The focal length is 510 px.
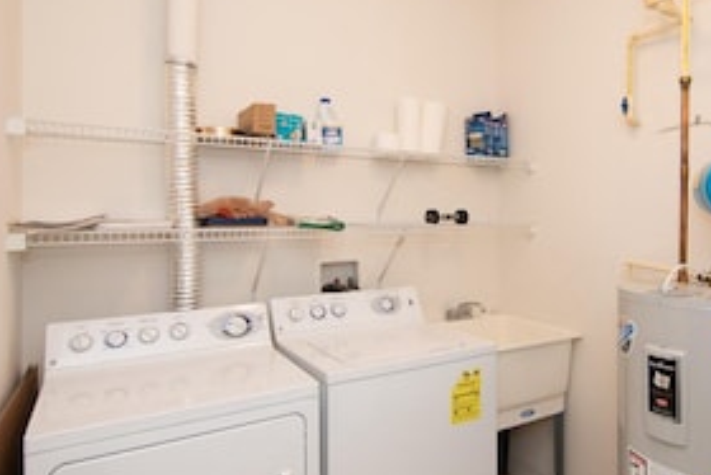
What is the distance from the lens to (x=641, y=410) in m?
1.30

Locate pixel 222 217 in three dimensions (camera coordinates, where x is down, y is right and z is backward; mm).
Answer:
(-88, -467, -2141)

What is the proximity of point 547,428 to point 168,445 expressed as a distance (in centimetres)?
186

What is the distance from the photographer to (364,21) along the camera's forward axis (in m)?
2.57

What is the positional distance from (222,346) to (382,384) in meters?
0.65

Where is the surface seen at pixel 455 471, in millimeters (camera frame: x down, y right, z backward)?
(826, 393, -1804)

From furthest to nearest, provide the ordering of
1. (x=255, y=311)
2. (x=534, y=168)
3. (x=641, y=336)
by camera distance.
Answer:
1. (x=534, y=168)
2. (x=255, y=311)
3. (x=641, y=336)

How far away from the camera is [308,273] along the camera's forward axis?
8.10 ft

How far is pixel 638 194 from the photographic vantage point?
1993 millimetres

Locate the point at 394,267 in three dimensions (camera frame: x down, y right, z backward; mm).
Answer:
(148, 256, -2624)

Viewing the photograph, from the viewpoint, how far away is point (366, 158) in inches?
101

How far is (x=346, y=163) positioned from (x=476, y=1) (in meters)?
1.27

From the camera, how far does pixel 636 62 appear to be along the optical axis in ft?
6.60

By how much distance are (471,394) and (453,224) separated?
41.5 inches

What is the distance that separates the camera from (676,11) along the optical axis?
1.75m

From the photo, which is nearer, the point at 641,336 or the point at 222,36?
the point at 641,336

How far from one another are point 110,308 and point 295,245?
2.45 feet

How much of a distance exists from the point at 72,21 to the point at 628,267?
94.7 inches

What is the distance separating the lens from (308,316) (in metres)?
2.16

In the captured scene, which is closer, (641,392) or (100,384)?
(641,392)

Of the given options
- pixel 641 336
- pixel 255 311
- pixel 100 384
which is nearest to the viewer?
pixel 641 336

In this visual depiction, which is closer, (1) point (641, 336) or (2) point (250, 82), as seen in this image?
(1) point (641, 336)

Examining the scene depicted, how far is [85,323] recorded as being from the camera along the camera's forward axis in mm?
1937
